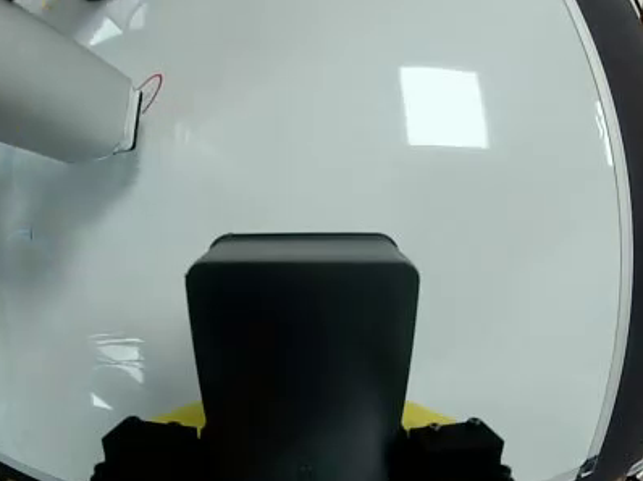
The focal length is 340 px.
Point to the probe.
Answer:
(2, 54)

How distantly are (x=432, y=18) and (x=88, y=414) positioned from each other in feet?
1.228

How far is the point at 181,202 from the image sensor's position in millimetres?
185

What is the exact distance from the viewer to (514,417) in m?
0.184

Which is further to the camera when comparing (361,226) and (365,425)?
(361,226)

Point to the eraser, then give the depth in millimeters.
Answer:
(304,367), 70 millimeters

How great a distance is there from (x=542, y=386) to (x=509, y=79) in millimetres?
207

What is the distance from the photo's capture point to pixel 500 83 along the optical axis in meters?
0.183

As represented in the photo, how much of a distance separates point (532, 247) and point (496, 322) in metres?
0.051

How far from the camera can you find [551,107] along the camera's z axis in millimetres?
182

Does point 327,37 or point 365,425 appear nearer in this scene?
point 365,425

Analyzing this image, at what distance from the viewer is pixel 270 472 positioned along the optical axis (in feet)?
0.246

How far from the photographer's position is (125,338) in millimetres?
186

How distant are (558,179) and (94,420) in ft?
1.218

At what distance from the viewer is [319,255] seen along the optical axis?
0.232 ft

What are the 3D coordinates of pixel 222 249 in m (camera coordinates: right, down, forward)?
(-0.023, 0.002, 0.076)

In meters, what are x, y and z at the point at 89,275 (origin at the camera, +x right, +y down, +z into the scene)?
(-0.152, 0.020, 0.186)

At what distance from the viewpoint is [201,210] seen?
18.5 centimetres
